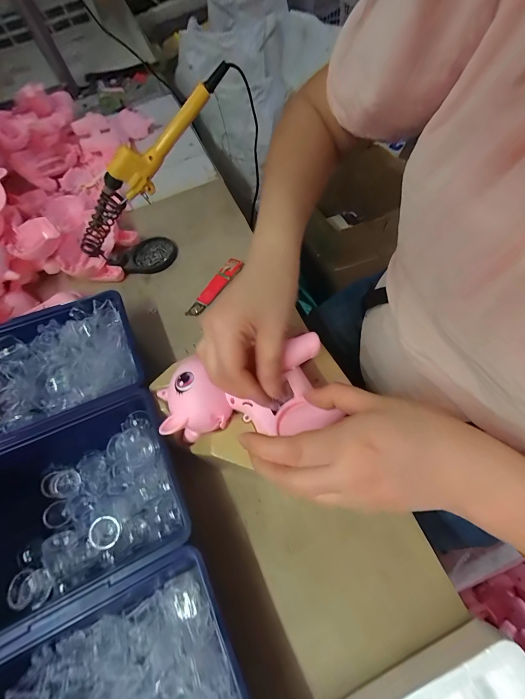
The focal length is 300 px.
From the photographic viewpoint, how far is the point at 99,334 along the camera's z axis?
0.341 meters

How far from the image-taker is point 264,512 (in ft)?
0.906

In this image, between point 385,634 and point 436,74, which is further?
point 385,634

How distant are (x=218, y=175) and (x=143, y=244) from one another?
193mm

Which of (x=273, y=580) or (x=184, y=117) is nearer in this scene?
(x=273, y=580)

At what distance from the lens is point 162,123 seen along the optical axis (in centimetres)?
67.3

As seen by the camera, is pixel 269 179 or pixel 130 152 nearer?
pixel 269 179

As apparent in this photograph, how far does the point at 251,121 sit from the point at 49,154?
1.500ft

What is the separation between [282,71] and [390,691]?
124.2 cm

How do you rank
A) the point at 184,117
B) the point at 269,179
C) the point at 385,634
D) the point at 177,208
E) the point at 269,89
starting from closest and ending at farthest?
the point at 385,634 → the point at 269,179 → the point at 184,117 → the point at 177,208 → the point at 269,89

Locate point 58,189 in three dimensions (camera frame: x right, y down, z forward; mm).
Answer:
(-354, -279, 516)

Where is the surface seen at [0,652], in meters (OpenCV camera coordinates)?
(-0.171, 0.199, 0.195)

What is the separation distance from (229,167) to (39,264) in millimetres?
562

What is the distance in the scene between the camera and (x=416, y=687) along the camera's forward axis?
0.186 meters

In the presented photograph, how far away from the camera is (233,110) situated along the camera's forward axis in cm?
69.5

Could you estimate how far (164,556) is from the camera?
223 mm

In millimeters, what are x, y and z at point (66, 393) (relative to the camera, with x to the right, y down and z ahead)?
(-210, 48, 319)

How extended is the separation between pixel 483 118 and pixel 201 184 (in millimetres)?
454

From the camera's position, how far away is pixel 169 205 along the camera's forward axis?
51.2cm

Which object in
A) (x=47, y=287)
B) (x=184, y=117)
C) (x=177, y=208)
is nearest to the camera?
(x=184, y=117)

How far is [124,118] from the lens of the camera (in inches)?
23.19

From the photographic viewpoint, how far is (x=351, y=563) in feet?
0.830

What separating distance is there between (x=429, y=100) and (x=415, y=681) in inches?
15.76
